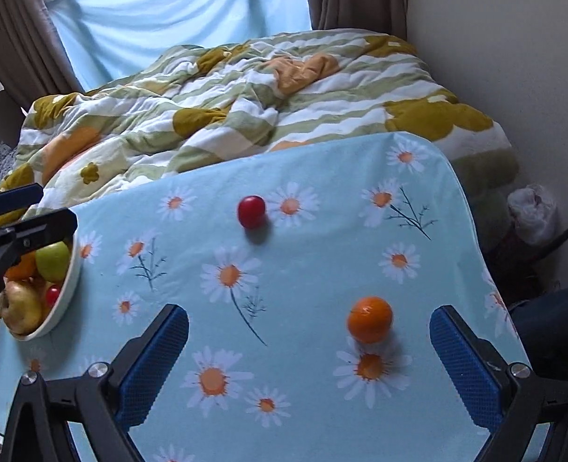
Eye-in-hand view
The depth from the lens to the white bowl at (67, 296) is twenty-seven centimetres.
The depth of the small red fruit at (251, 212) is twenty-nine centimetres.
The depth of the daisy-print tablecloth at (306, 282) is twenty-six centimetres.
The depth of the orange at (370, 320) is twenty centimetres.
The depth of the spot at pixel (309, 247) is twenty-eight centimetres.
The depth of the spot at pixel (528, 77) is forty-four centimetres.
